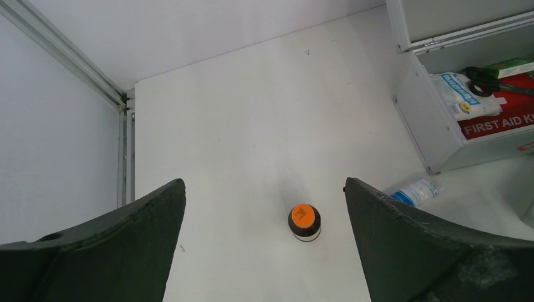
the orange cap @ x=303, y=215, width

~2.8 centimetres

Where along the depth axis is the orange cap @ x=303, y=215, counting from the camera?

~33.8 centimetres

